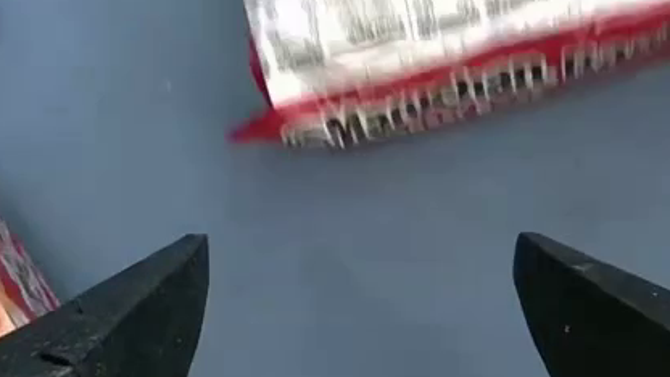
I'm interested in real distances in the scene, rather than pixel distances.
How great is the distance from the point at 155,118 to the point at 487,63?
0.113 meters

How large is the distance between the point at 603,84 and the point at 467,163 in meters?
0.039

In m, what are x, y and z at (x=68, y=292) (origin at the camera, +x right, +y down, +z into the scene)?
(-0.088, 0.034, 0.172)

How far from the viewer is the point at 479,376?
126 mm

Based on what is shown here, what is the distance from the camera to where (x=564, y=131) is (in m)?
0.133

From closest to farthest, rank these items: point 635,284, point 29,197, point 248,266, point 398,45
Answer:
point 635,284 → point 398,45 → point 248,266 → point 29,197

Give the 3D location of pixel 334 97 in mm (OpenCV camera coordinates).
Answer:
(0, -22, 125)

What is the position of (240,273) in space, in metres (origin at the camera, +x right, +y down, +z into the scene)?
(-0.027, 0.024, 0.153)

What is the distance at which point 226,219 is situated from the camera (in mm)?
159

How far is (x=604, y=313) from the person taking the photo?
80 millimetres

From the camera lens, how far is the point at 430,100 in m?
0.127

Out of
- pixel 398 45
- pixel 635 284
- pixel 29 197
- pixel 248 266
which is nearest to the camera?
pixel 635 284

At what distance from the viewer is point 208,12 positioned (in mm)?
182

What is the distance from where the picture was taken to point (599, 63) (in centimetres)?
12.0

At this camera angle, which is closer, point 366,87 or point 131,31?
point 366,87

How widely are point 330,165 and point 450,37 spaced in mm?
52

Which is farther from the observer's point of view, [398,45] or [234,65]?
[234,65]

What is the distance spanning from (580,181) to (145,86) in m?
0.142

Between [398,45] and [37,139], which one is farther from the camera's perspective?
[37,139]

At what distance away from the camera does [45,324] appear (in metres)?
0.067

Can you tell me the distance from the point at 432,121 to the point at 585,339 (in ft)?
0.226

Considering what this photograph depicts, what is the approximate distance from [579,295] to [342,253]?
0.069 meters

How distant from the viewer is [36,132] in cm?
19.6
